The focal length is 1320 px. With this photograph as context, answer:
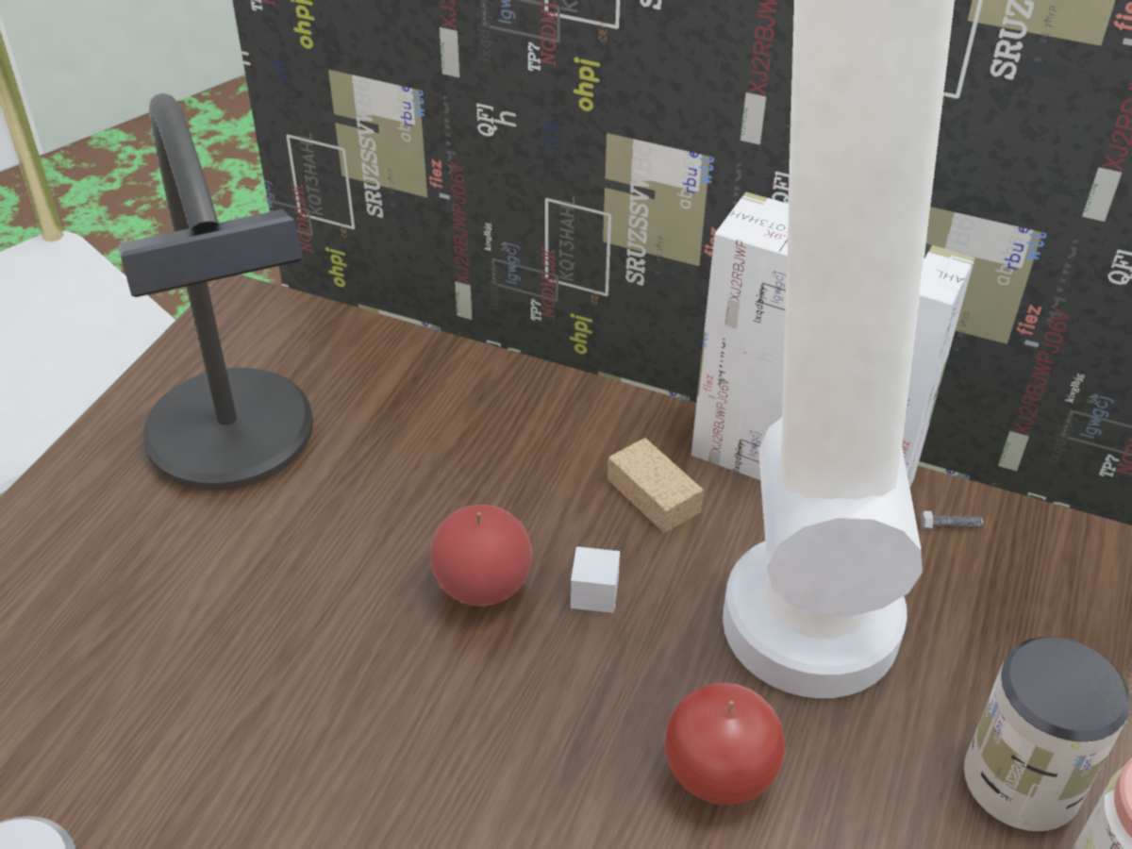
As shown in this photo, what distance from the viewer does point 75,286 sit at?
1744 millimetres

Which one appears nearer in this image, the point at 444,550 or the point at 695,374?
the point at 444,550

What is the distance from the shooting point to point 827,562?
81.5cm

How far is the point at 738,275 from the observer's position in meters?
0.93

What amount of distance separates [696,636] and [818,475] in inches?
7.75

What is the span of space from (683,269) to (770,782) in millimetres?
488

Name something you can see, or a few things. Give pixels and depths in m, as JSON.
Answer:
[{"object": "box", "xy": [655, 485], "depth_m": 1.006}, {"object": "cube", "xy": [594, 579], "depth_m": 0.932}]

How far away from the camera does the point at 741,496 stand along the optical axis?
3.393 feet

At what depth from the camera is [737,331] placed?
961 mm

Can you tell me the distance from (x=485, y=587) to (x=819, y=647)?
0.23 meters

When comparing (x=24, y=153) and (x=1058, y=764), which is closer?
(x=1058, y=764)

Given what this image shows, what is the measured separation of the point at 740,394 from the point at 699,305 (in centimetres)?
18.9

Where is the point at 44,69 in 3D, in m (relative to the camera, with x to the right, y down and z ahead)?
(-1.070, -0.729, 2.714)

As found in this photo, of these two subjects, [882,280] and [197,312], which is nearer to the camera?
[882,280]

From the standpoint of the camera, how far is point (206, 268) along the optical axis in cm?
69.0

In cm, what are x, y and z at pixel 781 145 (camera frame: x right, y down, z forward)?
(16.8, -21.8, 103.2)

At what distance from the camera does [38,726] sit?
87.7 cm

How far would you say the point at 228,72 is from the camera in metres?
3.03
